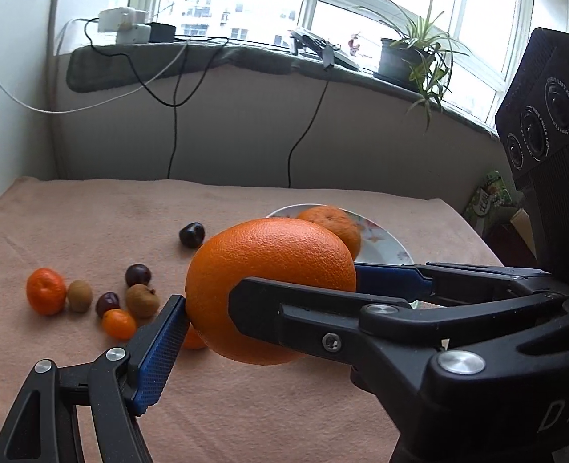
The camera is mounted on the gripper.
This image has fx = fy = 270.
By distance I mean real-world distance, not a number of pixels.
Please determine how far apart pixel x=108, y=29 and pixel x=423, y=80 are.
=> It comes to 62.9 cm.
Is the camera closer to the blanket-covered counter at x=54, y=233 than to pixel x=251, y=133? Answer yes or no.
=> yes
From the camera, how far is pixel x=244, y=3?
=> About 89.5 cm from the camera.
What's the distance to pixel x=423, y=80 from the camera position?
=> Somewhere near 43.7 cm.
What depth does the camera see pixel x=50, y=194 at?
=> Approximately 27.9 cm.
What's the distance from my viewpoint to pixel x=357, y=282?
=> Around 13.7 cm.
